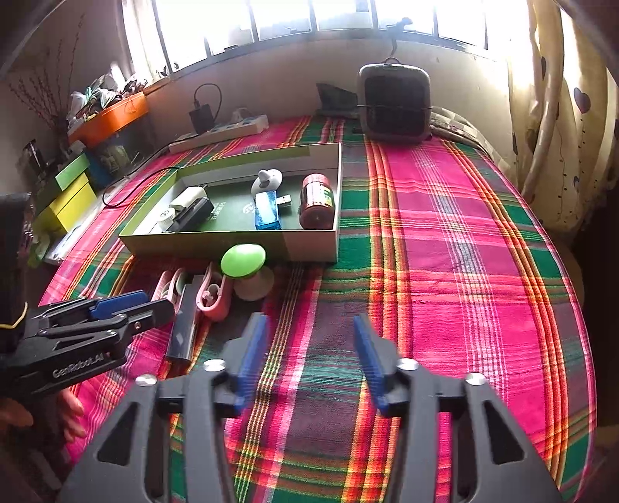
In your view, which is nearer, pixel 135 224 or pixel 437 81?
pixel 135 224

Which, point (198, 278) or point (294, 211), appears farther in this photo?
point (294, 211)

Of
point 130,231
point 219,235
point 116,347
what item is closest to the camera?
point 116,347

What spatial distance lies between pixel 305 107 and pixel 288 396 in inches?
22.60

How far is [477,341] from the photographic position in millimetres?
123

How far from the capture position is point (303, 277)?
18.1cm

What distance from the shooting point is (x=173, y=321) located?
16.0 cm

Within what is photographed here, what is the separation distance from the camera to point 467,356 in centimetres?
11.9

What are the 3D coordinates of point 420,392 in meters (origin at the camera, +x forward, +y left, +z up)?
(0.061, -0.036, -0.042)

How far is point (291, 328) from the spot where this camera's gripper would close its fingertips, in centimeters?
3.0

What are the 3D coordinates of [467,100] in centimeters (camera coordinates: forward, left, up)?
(36.7, -37.3, 37.3)

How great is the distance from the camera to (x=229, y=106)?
0.501m

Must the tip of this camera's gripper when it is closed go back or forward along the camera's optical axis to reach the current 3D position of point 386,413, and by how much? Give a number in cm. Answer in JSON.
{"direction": "back", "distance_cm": 6.6}

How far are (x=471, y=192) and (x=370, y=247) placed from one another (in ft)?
0.536

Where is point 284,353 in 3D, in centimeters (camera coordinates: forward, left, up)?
(14.3, 1.5, -6.0)

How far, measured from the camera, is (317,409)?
116 mm

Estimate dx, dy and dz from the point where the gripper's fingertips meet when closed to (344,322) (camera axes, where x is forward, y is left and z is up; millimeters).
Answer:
(23, -23, -5)

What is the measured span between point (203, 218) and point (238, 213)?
0.041 m

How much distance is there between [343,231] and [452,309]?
0.374 ft

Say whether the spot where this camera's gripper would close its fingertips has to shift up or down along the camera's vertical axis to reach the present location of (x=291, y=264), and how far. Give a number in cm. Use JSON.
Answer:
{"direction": "up", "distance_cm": 3.3}

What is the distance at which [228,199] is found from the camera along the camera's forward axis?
27.0 centimetres

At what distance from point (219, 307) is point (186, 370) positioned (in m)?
0.054

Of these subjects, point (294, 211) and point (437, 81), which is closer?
point (294, 211)

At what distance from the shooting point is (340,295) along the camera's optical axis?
16.7 cm

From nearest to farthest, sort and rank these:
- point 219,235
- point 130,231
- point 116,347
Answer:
point 116,347, point 219,235, point 130,231

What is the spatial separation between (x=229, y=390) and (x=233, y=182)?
0.284m

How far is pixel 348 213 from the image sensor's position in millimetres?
226
